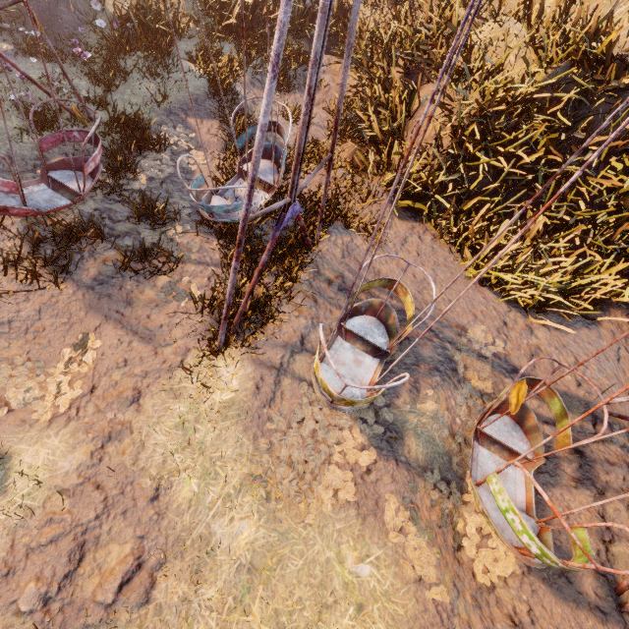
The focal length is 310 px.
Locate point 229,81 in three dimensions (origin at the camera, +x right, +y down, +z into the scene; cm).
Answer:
(-235, -645, 870)

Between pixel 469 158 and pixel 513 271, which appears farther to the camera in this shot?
pixel 469 158

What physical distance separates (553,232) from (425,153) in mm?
3607

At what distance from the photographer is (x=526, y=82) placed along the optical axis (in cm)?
693

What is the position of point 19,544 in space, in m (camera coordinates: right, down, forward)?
(-2.87, 2.24, 3.05)

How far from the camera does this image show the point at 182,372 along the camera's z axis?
4.39 metres

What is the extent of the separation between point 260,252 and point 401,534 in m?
4.77

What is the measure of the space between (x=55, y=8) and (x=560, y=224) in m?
14.3

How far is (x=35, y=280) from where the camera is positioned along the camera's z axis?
16.0 ft

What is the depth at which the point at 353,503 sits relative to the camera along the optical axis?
409 cm

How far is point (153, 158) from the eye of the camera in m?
7.23

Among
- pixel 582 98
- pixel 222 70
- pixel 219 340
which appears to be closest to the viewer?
pixel 219 340

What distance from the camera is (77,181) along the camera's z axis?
543cm

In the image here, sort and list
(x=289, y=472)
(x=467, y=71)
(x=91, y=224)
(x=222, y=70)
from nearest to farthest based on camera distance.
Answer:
(x=289, y=472) < (x=91, y=224) < (x=467, y=71) < (x=222, y=70)

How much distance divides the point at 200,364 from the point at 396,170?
6453 millimetres

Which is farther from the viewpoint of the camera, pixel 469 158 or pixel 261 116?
pixel 469 158

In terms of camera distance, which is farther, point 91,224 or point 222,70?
point 222,70

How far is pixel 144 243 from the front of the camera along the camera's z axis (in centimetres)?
536

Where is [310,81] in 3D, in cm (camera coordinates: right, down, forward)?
(-4, -220, 296)

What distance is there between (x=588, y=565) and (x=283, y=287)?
4627mm

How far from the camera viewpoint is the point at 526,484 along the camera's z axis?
4.37 metres

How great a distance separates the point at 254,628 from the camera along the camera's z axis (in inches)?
120

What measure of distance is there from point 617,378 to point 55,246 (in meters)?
10.5
